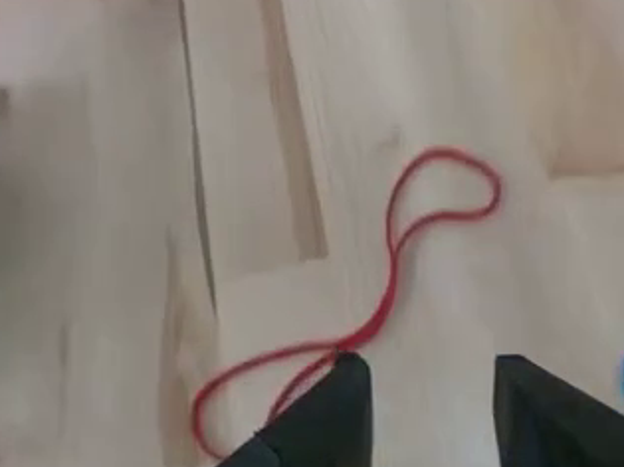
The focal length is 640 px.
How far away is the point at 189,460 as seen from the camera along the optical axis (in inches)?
8.35

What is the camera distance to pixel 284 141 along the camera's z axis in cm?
26.3

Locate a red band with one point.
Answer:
(383,307)

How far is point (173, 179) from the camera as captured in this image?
0.860 ft

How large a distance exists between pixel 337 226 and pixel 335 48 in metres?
0.086

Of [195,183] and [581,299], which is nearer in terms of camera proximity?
[581,299]

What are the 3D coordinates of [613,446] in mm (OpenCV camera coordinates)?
(34, 24, 68)

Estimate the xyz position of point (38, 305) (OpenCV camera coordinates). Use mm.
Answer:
(-100, 27, 245)

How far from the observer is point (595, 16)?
0.272 meters

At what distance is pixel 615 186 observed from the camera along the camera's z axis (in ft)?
0.770

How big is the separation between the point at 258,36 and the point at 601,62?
14.7 cm

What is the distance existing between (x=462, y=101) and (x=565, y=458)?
0.209 m

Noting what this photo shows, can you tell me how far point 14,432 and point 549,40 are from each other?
0.256 m

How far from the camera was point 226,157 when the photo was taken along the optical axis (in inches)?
10.36

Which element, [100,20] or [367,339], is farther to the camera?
[100,20]

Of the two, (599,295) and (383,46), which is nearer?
(599,295)

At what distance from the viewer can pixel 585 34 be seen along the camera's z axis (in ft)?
0.879

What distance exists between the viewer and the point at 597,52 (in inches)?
10.36
